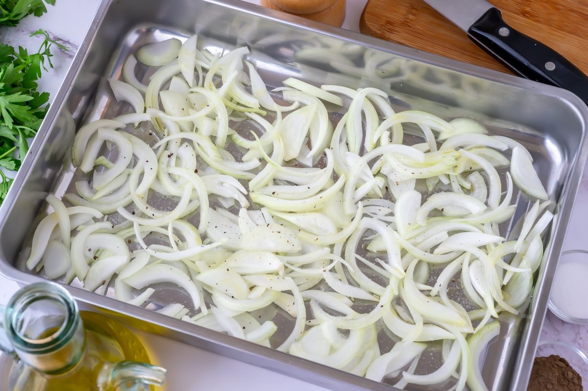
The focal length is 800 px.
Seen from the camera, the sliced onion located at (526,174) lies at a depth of 63.9 centimeters.
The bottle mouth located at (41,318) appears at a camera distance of 46.2 centimeters.
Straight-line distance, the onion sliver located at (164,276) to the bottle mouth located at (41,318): 14.6 centimeters.
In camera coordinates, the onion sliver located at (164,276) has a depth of 60.0 centimeters.
